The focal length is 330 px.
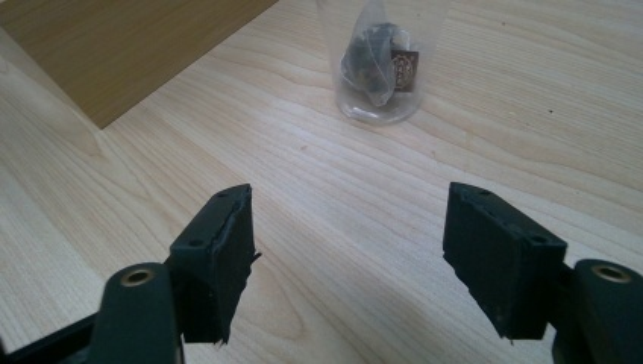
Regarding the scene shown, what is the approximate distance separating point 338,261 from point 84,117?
0.615 ft

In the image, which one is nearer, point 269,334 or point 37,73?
point 269,334

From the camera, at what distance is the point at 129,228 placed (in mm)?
158

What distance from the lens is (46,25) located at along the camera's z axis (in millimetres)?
156

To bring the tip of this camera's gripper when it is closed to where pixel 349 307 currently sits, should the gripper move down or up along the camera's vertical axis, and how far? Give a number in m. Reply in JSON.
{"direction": "down", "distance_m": 0.040}

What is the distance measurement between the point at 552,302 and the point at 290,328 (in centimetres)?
8.9

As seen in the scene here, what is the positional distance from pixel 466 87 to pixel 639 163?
0.086m

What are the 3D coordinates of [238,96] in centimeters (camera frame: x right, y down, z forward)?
(-5.0, -5.4, 20.4)

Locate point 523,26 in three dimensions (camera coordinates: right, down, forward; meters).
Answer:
(0.133, -0.102, 0.213)

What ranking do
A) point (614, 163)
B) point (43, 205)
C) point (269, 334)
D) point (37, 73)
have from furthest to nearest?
point (37, 73) → point (43, 205) → point (614, 163) → point (269, 334)

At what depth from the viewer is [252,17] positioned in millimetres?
251

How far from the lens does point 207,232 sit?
0.236 feet

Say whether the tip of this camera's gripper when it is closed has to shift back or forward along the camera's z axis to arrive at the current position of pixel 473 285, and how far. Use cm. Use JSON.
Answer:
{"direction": "back", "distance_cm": 2.9}

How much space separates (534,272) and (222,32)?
240 millimetres

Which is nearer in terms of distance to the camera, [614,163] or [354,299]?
[354,299]

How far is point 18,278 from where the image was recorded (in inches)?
5.88

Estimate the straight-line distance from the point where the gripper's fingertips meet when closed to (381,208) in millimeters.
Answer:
43

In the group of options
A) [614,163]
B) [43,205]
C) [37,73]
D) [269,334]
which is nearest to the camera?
[269,334]

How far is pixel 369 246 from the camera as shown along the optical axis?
141 mm

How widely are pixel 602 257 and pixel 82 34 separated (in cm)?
26.1

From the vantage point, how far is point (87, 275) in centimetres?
14.6

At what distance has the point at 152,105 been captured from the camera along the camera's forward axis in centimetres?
20.7

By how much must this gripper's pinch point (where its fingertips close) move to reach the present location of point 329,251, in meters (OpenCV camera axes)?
(-0.005, 0.021, 0.029)

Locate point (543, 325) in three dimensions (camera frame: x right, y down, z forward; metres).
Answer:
(0.048, 0.031, 0.070)

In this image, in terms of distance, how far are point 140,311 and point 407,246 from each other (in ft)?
0.354

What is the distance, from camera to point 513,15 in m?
0.220
